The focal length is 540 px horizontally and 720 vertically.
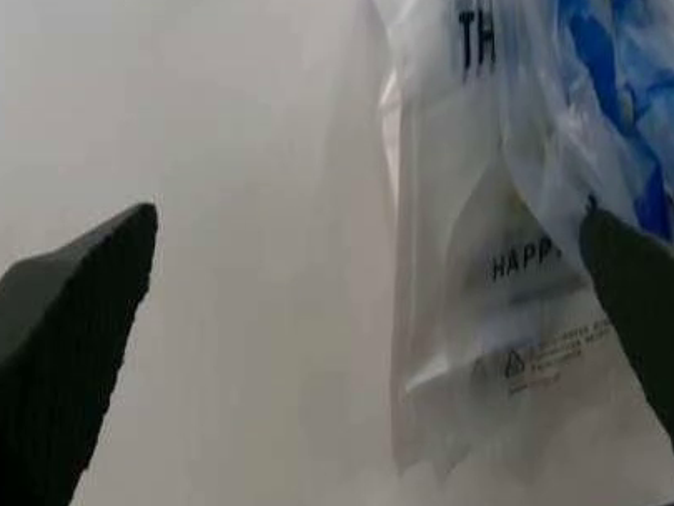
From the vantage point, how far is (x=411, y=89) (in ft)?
1.155

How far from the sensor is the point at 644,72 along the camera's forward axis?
0.397 m

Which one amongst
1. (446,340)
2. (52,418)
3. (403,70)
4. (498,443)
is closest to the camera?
(52,418)

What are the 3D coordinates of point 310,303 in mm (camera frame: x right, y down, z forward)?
(-23, 33, 471)

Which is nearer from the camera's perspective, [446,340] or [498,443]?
[446,340]

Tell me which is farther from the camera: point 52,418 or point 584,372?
point 584,372

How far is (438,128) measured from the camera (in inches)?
14.75

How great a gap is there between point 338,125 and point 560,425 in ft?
1.012

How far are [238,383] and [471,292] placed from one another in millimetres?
207

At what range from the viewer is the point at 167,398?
47.1 centimetres

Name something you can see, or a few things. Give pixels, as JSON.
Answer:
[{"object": "bag", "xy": [541, 153]}]

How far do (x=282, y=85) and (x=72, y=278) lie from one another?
0.351 m

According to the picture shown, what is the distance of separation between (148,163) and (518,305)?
0.312 metres

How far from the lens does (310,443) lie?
0.502 meters

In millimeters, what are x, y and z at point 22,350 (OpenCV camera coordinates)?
(-46, 11, 78)

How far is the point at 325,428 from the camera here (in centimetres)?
50.0

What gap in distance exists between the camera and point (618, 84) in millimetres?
398

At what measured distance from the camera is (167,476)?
488mm
